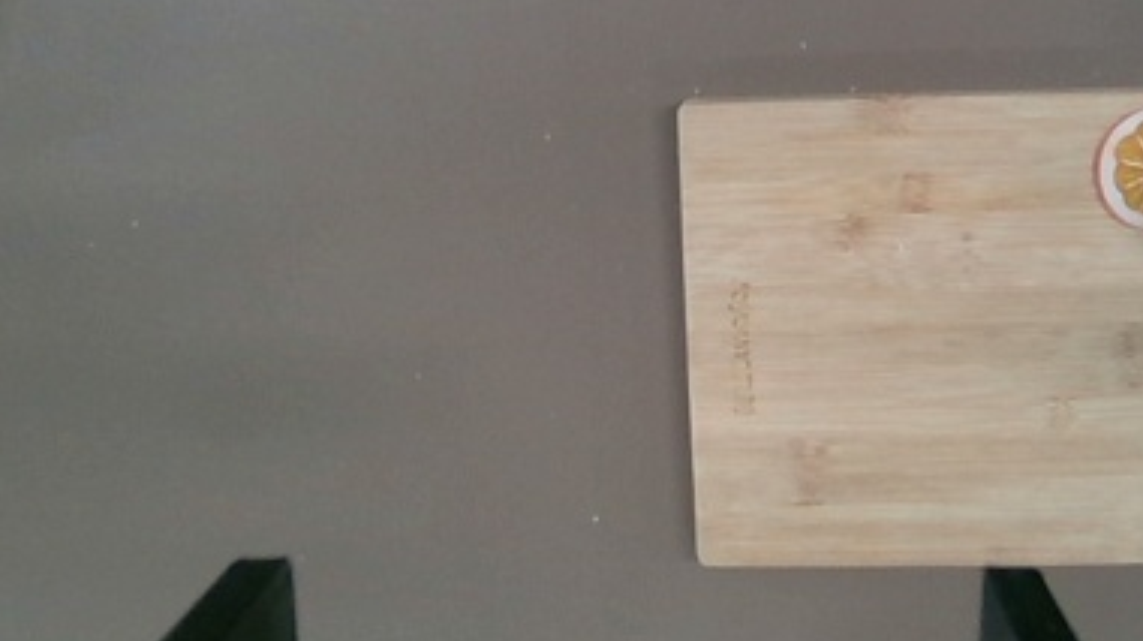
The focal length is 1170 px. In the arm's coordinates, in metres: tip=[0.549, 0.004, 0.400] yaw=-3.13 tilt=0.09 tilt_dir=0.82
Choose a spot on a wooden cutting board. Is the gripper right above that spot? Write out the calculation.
Wooden cutting board: at (936, 347)
Where the gripper would land: (748, 146)
Gap right in the image ≈ 0.091 m
Gap up in the image ≈ -0.100 m
Image right, in the arm's axes = (cos(yaw), sin(yaw)) = (cos(-3.13), sin(-3.13)) = (-1.000, -0.012)
Image up, in the arm's axes = (-sin(yaw), cos(yaw)) = (0.012, -1.000)
Move = gap right * image right + gap up * image up = 0.091 * (-1.000, -0.012) + (-0.100) * (0.012, -1.000) = (-0.092, 0.099) m
New position = tip + move = (0.549, 0.004) + (-0.092, 0.099) = (0.457, 0.103) m
Length of the move = sqrt((-0.092)^2 + 0.099^2) = 0.135 m
Lined up (within 0.02 m)? 0.135 >= 0.02, so no
